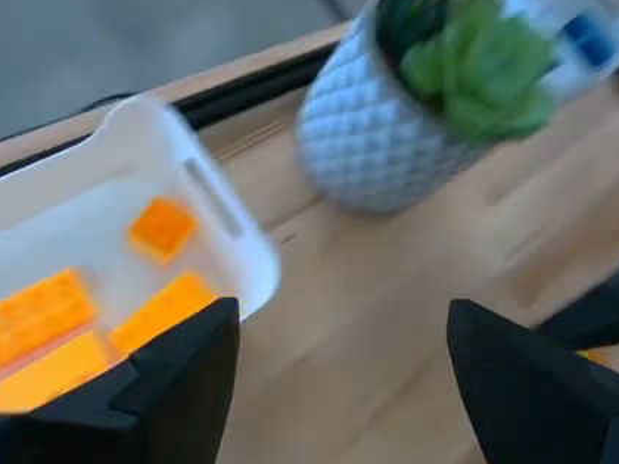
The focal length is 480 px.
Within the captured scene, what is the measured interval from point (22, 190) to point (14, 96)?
1161mm

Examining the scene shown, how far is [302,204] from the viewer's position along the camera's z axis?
379 millimetres

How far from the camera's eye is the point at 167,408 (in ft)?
0.212

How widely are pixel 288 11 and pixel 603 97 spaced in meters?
1.309

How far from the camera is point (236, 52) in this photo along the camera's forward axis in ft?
4.983

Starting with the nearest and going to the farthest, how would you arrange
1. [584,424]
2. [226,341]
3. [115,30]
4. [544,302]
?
[584,424] → [226,341] → [544,302] → [115,30]

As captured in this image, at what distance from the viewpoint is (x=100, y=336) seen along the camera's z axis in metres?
0.271

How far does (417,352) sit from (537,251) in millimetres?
176

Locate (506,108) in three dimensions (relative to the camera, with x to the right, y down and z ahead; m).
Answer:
(0.114, -0.072, 0.277)

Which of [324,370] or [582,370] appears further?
[324,370]

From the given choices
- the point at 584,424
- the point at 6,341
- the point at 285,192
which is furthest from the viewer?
the point at 285,192

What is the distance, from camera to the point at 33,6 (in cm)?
132.3

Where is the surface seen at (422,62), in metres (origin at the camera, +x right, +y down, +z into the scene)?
(0.063, -0.095, 0.269)

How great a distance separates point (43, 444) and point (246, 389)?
28.9cm

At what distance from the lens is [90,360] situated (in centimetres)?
26.1

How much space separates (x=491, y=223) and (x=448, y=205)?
1.88 inches

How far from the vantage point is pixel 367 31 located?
11.52 inches

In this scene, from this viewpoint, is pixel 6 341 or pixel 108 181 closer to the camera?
pixel 6 341

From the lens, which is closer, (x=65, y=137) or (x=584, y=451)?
(x=584, y=451)

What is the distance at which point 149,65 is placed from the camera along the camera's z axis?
1.391 metres

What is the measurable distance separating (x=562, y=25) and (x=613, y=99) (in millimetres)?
115

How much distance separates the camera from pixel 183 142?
277 mm

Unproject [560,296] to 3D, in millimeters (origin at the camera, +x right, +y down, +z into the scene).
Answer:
(236, 61, 446)
